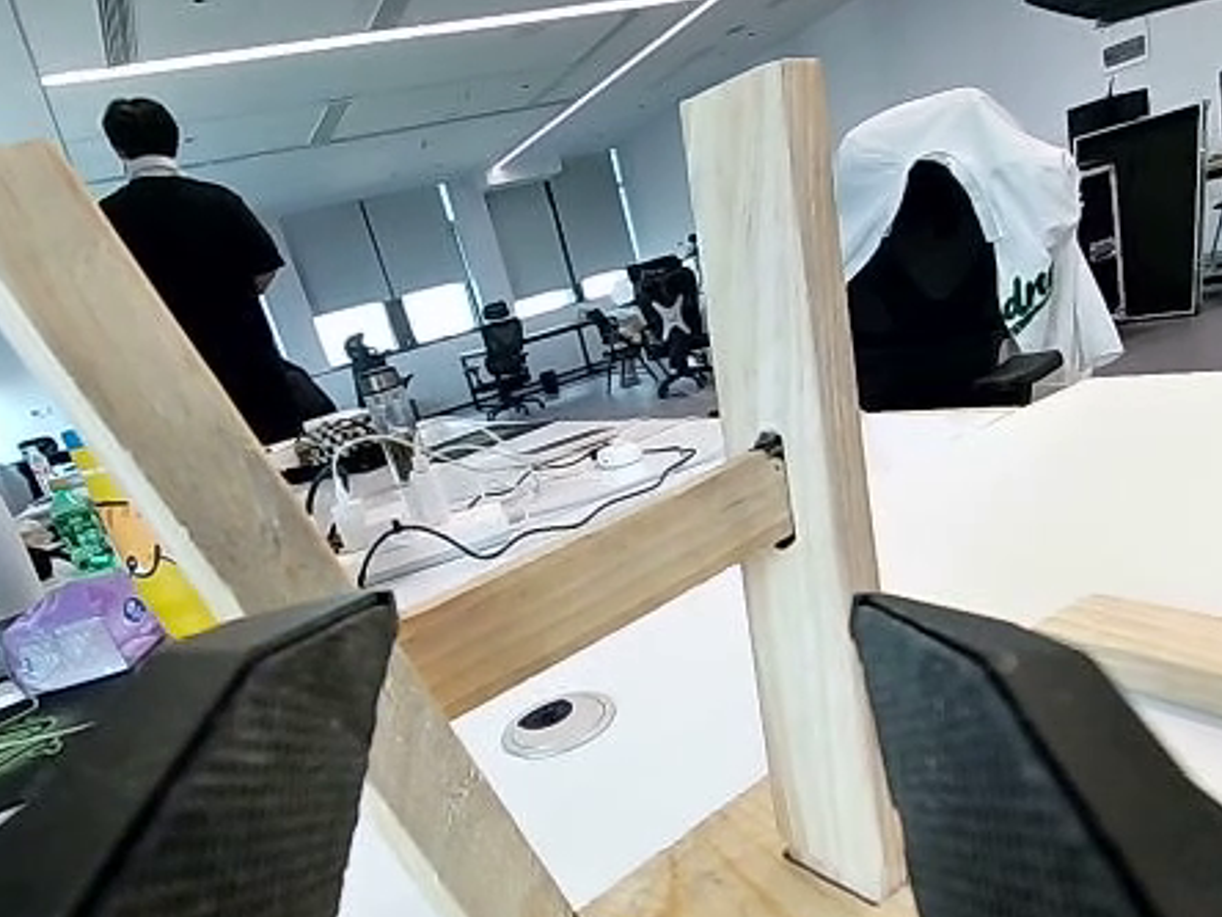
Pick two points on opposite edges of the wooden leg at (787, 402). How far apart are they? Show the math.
Actual span ≈ 20.8 cm
Opposite edges: (751, 76), (841, 884)
Span in the image = √((841 − 751)² + (884 − 76)²) = 813 px
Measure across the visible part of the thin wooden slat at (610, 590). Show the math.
Actual span ≈ 2.3 cm
Opposite edges: (579, 534), (627, 621)
Span in the image = √((627 − 579)² + (621 − 534)²) = 99 px
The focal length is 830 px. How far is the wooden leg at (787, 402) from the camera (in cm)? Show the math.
Depth = focal length × actual span ÷ span in the image = 830 × 20.8 ÷ 813 = 21.2 cm
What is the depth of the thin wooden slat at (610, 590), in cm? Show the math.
Depth = focal length × actual span ÷ span in the image = 830 × 2.3 ÷ 99 = 19.3 cm
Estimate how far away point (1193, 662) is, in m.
0.31
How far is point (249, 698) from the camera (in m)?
0.07
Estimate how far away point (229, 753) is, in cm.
6.6
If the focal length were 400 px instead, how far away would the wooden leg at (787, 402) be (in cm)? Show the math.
Depth = focal length × actual span ÷ span in the image = 400 × 20.8 ÷ 813 = 10.2 cm
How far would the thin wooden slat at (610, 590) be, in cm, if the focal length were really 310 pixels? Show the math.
Depth = focal length × actual span ÷ span in the image = 310 × 2.3 ÷ 99 = 7.2 cm
